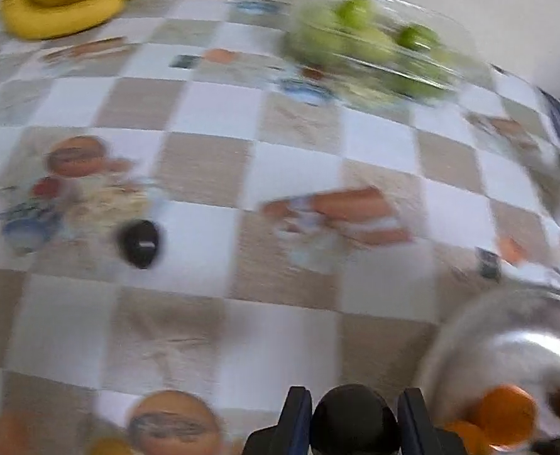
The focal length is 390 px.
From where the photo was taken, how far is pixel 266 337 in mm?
209

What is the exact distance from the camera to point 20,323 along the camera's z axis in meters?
0.191

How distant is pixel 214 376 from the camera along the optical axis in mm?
193

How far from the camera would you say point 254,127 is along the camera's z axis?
0.290m

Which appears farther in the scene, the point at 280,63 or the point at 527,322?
the point at 280,63

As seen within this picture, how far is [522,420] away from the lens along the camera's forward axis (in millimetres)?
165

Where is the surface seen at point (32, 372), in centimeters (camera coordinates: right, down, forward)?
(-14.7, 7.2, 17.8)

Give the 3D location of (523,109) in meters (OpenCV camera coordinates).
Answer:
(0.292, -0.163, 0.399)

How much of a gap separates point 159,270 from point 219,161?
9.0 centimetres

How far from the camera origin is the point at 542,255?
27.4cm

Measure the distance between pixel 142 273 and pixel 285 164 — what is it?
12.3cm

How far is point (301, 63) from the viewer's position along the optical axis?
35.0 cm

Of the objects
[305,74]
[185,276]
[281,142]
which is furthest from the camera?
[305,74]

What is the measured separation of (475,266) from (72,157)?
12.15 inches

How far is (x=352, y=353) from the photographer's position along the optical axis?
0.688 ft

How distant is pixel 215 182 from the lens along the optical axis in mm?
259

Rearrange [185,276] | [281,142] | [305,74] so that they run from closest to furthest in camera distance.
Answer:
[185,276] → [281,142] → [305,74]

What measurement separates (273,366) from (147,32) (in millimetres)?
349

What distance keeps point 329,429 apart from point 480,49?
0.509 meters

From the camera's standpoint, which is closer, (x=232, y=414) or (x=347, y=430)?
(x=347, y=430)

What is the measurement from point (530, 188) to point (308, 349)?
10.87 inches

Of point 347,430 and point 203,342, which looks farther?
point 203,342

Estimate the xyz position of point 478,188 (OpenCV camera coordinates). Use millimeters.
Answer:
(168, -39, 301)
